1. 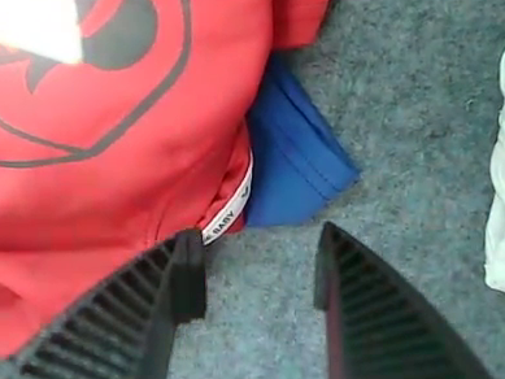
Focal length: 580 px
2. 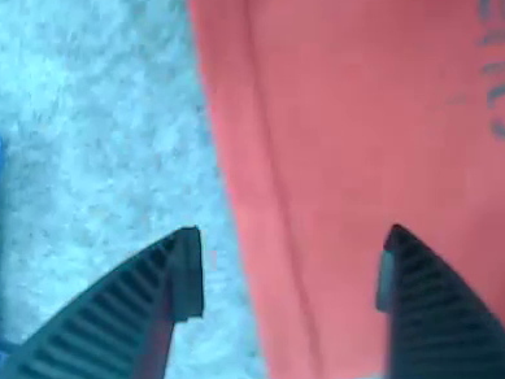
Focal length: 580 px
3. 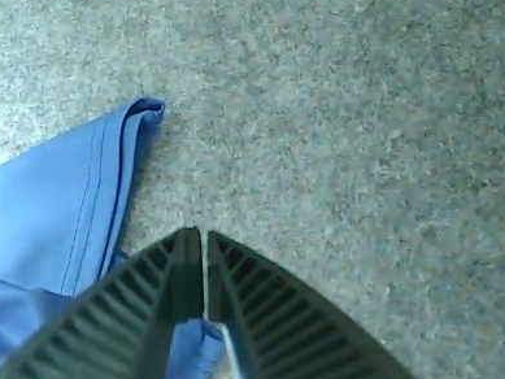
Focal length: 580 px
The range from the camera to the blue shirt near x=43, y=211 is 306 millimetres.
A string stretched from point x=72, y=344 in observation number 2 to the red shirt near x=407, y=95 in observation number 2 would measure 116 millimetres.
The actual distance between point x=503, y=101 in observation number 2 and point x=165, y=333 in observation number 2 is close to 118 millimetres.
